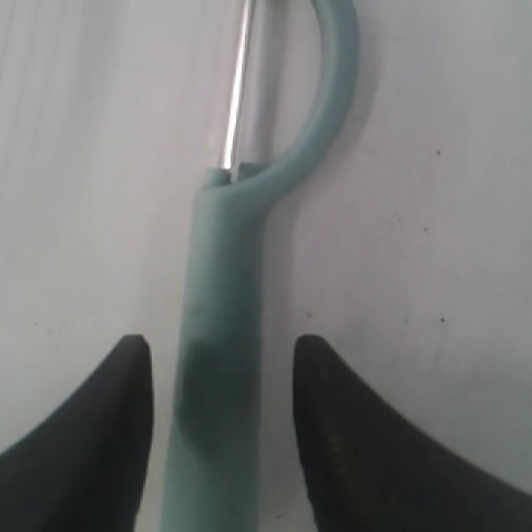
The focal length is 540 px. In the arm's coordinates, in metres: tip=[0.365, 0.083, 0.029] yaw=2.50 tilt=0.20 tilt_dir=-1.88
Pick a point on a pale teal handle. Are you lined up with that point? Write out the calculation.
Pale teal handle: pixel (212, 473)
Spot straight below the gripper: (216, 375)
Offset right in the image: about -0.001 m
Offset up in the image: about -0.024 m
Image right, in the arm's axes = (cos(yaw), sin(yaw)) = (cos(2.50), sin(2.50)) = (-0.801, 0.598)
Image up, in the arm's axes = (-sin(yaw), cos(yaw)) = (-0.598, -0.801)
Move = offset right * image right + offset up * image up = -0.001 * (-0.801, 0.598) + (-0.024) * (-0.598, -0.801) = (0.015, 0.019) m
Goal = tip + move = (0.365, 0.083) + (0.015, 0.019) = (0.380, 0.102) m
Length of the move = sqrt(0.015^2 + 0.019^2) = 0.024 m
Lined up (within 0.02 m)? 0.024 >= 0.02, so no
